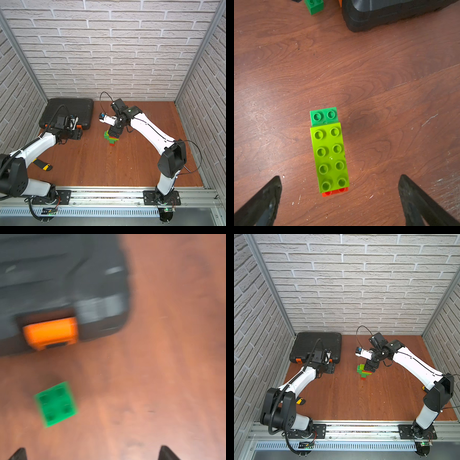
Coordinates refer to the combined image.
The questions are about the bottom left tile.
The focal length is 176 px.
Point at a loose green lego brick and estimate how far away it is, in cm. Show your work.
Location: (56, 404)
Endpoints: (39, 411), (73, 397)
Apparent size = sqrt((73 - 39)^2 + (411 - 397)^2) = 37 px
Physical size: about 3.4 cm
Distance = focal length * physical size / apparent size = 176 * 3.4 / 37 = 16.2 cm
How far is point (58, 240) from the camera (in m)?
0.133
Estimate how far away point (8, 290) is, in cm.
12.4
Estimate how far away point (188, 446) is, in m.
0.193
